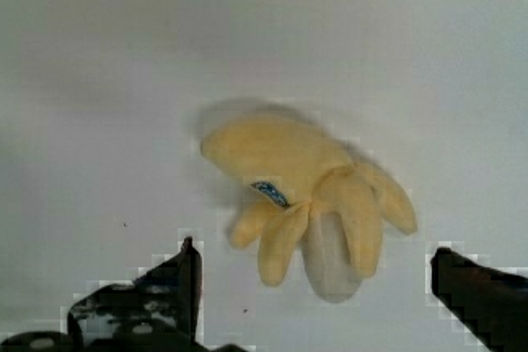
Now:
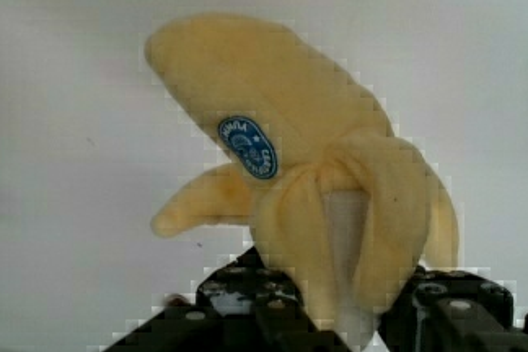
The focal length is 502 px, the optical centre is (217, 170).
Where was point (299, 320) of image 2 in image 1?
on the gripper
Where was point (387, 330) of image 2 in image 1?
on the gripper
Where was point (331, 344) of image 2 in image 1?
on the gripper
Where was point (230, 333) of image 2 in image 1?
on the gripper
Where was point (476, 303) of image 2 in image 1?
on the gripper
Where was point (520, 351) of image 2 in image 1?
on the gripper
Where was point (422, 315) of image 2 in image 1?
on the gripper
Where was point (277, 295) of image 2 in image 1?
on the gripper
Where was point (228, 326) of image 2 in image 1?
on the gripper
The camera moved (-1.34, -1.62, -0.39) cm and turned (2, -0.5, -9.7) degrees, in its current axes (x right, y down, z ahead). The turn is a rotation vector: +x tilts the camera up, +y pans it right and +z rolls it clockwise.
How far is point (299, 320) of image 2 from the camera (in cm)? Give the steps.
Match in image 1: it moves with the camera, so can't triangulate
Estimated depth ≈ 10.5 cm
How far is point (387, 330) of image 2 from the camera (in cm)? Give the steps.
Match in image 1: it moves with the camera, so can't triangulate
Estimated depth ≈ 14.9 cm
